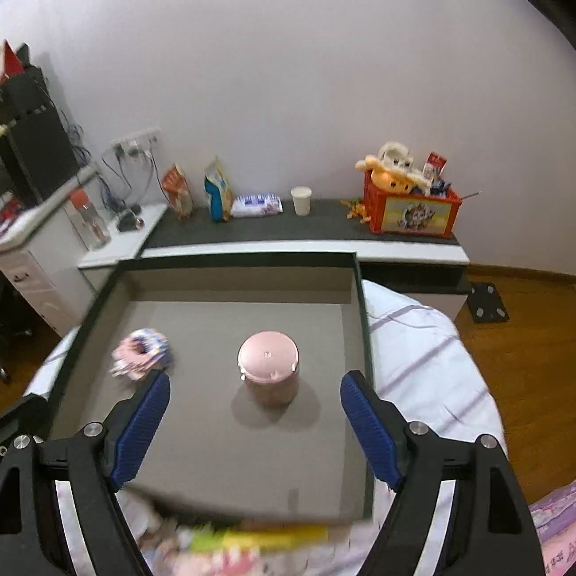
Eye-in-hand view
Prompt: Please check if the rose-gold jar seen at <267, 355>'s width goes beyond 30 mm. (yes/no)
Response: yes

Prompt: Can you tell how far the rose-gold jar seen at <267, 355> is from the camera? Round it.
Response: approximately 8 in

